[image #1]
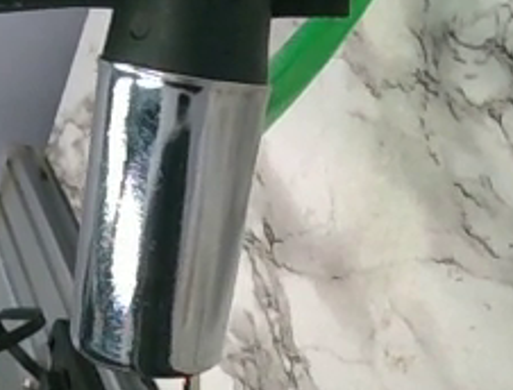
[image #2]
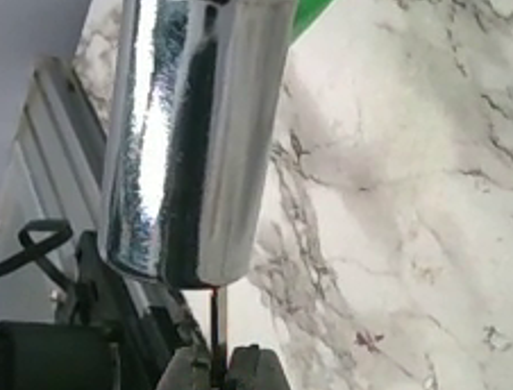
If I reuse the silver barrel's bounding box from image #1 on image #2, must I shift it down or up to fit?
up
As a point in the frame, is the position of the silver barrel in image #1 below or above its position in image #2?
below
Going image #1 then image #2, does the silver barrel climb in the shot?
yes
